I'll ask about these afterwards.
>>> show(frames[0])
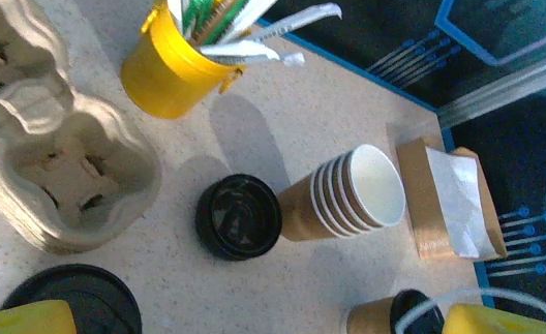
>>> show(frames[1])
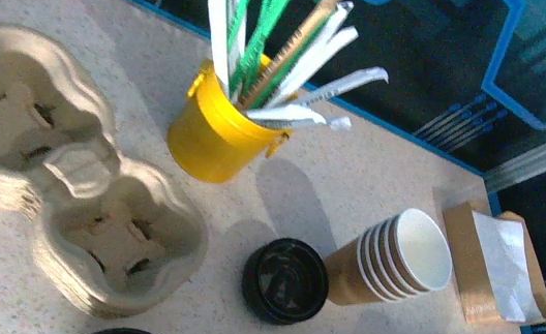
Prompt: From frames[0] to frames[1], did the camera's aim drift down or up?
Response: up

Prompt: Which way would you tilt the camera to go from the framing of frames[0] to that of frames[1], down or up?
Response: up

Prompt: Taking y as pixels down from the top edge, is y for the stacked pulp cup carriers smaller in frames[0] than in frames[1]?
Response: yes

